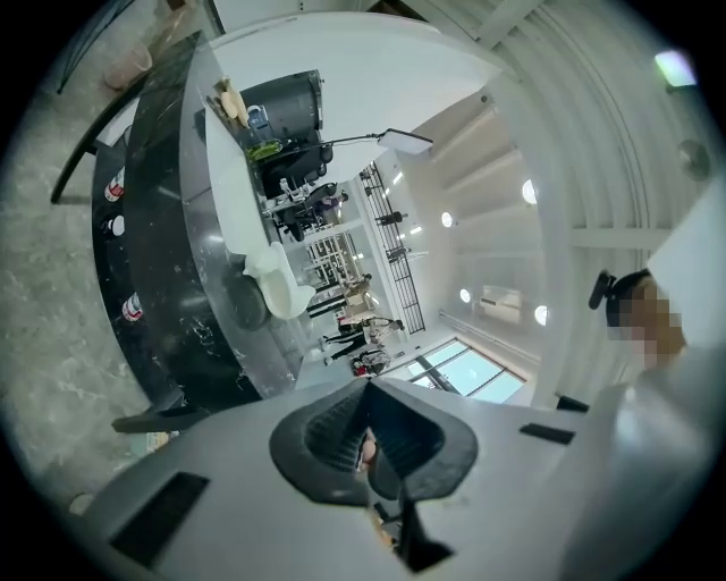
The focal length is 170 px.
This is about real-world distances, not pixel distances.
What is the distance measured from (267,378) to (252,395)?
0.044 m

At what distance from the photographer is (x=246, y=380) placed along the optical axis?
0.209 m

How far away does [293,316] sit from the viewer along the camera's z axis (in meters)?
0.373

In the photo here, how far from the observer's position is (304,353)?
49.9 cm

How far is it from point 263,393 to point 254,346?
0.267 ft

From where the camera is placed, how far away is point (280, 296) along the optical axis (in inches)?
13.81

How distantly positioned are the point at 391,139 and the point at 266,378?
1.725m

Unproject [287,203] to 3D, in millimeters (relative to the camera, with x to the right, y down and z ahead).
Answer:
(-319, -354, 615)

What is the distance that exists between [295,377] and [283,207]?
24.82 inches

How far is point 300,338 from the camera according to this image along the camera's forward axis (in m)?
0.513

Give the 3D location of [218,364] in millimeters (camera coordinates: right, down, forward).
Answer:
(-219, 110, 195)

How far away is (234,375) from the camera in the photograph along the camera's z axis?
0.664 feet

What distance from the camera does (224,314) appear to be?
21.2cm

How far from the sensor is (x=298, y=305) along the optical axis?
377 mm

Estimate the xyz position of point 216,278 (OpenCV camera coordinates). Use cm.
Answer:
(-23.4, -1.9, 21.7)

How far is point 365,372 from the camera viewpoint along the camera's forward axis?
18.338ft
